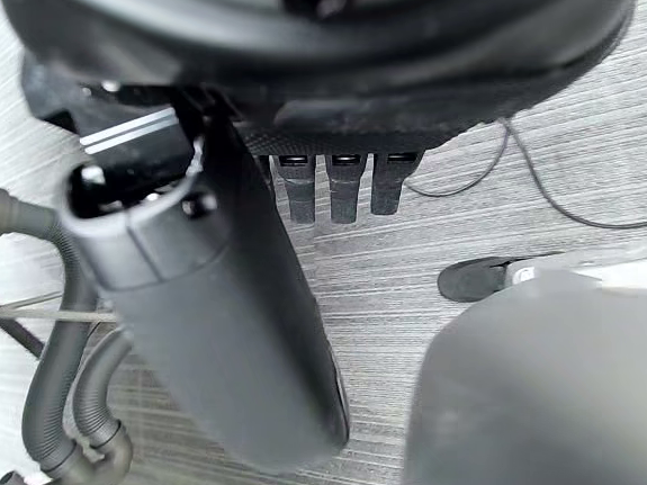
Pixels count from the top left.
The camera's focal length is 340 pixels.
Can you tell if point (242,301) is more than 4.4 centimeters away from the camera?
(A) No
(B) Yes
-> (B) Yes
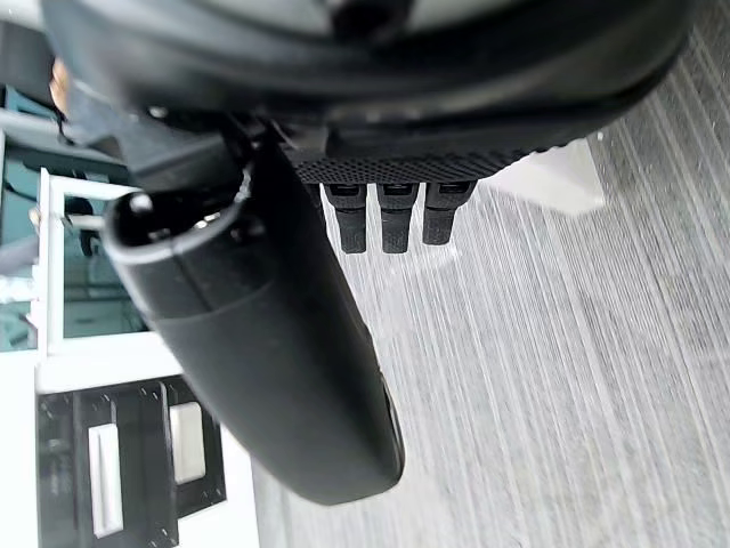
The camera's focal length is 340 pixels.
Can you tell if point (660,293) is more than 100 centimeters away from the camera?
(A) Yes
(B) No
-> (B) No
